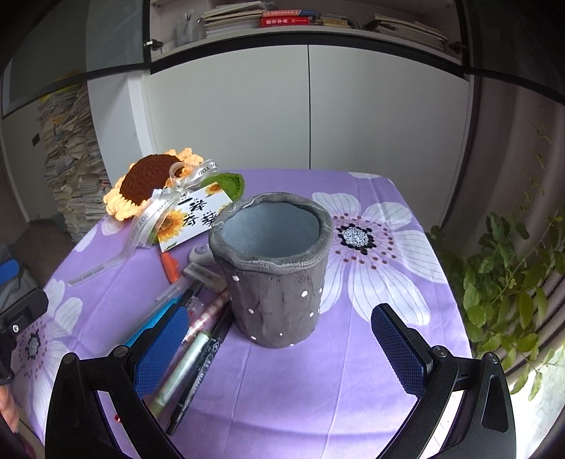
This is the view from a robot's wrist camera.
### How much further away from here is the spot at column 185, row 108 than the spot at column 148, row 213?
11.6 in

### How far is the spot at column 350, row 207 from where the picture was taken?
12.4 in

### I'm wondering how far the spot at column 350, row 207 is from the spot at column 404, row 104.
17.3 in

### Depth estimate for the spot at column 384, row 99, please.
18.1 in

